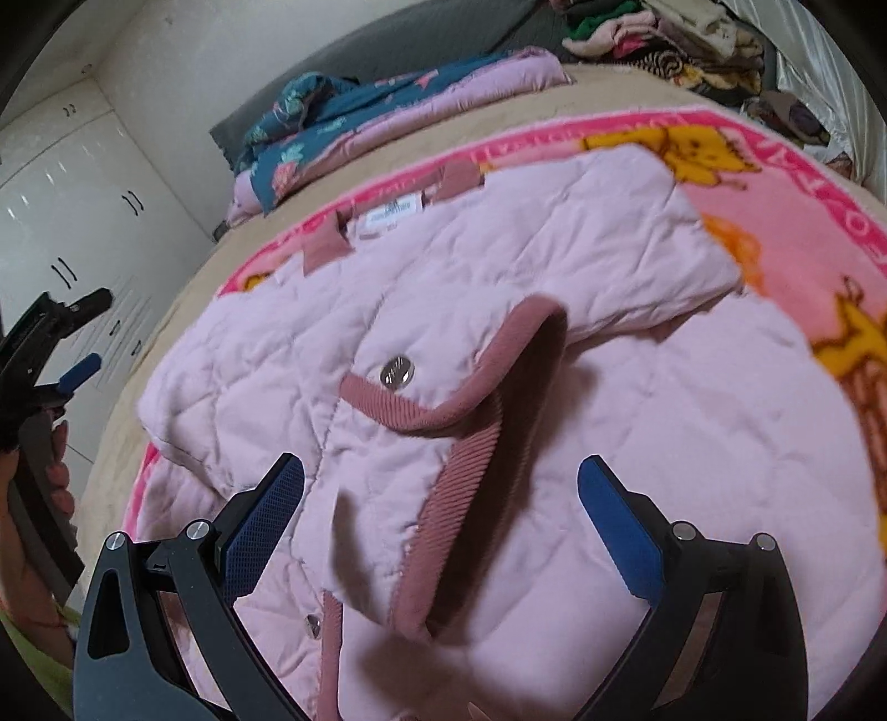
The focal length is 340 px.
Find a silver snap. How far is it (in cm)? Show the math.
Pixel: (397, 372)
Endpoints: (386, 387), (409, 359)
Size in the image = √((409 - 386)² + (387 - 359)²) = 36 px
Actual size ≈ 1.6 cm
Depth = focal length × actual size / size in the image = 340 × 1.6 / 36 = 15.1 cm
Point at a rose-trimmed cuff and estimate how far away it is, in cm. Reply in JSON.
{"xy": [472, 444], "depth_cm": 11.8}
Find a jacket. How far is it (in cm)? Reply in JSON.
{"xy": [555, 278], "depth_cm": 17.2}
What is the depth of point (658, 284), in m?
0.14
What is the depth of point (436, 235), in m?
0.24
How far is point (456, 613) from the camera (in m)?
0.11
